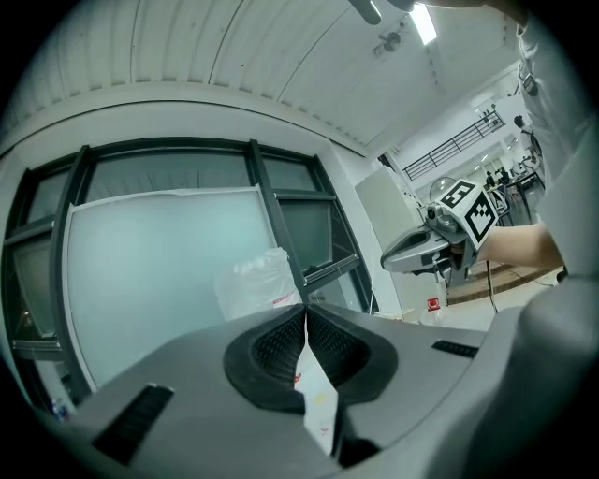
<question>Does point (340, 128) or the wrapped bottle @ (258, 285) sit farther from the camera?</question>
<answer>I'd go with point (340, 128).</answer>
<question>Does point (372, 194) or point (349, 162) sit farther from the camera?</question>
<answer>I'd go with point (349, 162).</answer>
<question>Does point (362, 166) or point (374, 190) sit farther from the camera?</question>
<answer>I'd go with point (362, 166).</answer>
<question>Does point (258, 197) or point (181, 253) sit farther from the camera?</question>
<answer>I'd go with point (258, 197).</answer>
